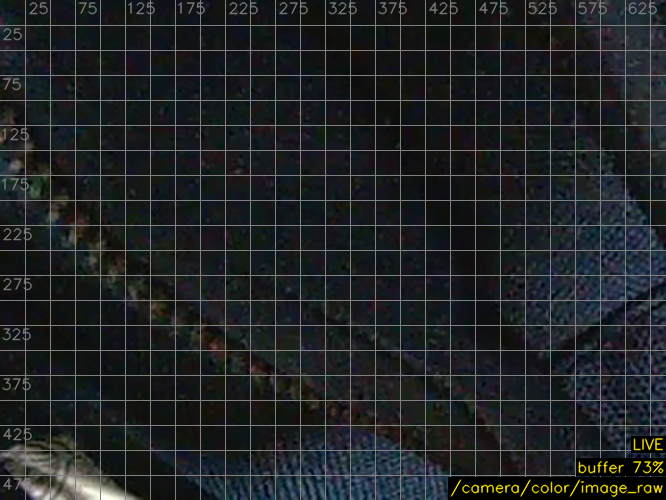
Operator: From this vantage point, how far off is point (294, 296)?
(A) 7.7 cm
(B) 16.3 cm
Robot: (A) 7.7 cm
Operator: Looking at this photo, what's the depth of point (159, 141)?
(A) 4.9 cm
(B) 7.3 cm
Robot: (B) 7.3 cm
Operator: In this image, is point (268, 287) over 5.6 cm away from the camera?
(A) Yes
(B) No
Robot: (A) Yes
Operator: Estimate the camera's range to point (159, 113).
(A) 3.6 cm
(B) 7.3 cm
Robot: (B) 7.3 cm
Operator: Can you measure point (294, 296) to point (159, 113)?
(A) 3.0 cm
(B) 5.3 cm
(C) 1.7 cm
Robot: (C) 1.7 cm
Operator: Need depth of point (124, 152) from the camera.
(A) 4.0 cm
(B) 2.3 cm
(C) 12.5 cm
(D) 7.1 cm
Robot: (D) 7.1 cm
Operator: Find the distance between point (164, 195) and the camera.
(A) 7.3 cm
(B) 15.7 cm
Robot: (A) 7.3 cm
